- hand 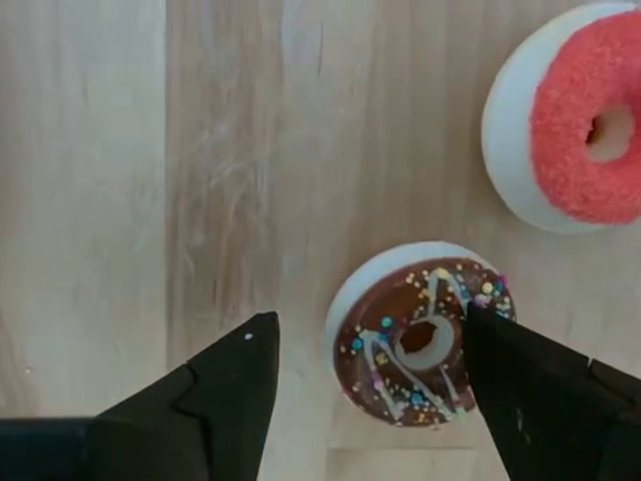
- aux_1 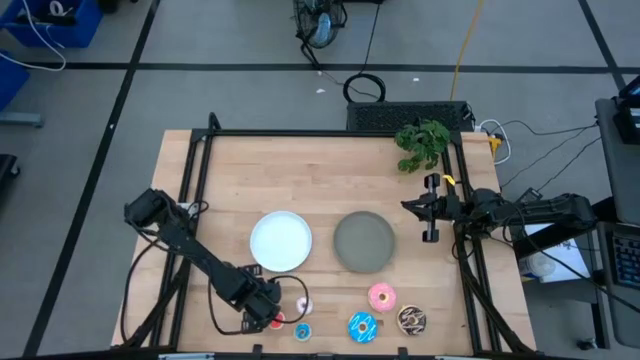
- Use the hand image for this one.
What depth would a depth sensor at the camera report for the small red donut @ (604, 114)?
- 102 mm.
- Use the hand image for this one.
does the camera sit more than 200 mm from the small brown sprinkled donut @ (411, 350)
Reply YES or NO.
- NO.
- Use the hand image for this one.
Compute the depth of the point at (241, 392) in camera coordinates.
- 73 mm.
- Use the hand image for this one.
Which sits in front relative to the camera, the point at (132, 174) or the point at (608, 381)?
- The point at (608, 381).
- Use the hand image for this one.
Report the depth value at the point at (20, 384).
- 125 mm.
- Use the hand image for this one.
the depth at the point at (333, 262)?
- 121 mm.
